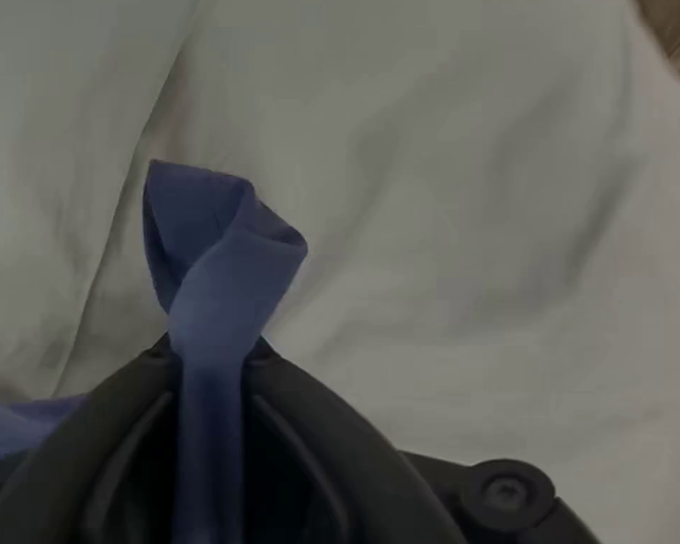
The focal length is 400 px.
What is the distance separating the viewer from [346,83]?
18.0 centimetres

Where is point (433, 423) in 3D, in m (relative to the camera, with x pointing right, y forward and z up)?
(0.044, 0.177, -0.068)

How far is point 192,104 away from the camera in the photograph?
16.2cm

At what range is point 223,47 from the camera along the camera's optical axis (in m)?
0.167

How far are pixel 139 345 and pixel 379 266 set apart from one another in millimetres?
104

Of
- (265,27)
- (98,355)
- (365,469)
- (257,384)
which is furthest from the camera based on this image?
(265,27)

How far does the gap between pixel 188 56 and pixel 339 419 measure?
171 mm

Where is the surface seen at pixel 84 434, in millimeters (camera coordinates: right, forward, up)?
(-43, 61, -33)

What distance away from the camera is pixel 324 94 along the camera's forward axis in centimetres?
17.7

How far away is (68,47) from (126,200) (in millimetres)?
95

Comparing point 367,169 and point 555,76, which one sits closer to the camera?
point 367,169

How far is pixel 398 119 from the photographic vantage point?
185mm

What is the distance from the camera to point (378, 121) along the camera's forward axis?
0.182 metres

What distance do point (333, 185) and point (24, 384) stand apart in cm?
16.2

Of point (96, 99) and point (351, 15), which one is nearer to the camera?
point (96, 99)

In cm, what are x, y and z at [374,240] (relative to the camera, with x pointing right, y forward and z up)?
(1.5, 17.6, 1.3)

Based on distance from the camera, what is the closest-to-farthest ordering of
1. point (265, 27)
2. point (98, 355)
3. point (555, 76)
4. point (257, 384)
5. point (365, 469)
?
point (365, 469), point (257, 384), point (98, 355), point (265, 27), point (555, 76)

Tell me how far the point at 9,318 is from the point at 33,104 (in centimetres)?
10.7

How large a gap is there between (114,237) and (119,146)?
42mm

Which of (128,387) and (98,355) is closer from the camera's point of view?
(128,387)

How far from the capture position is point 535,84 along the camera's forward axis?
0.691 ft

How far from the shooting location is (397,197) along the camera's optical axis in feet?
0.593

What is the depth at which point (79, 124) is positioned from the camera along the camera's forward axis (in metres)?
0.148
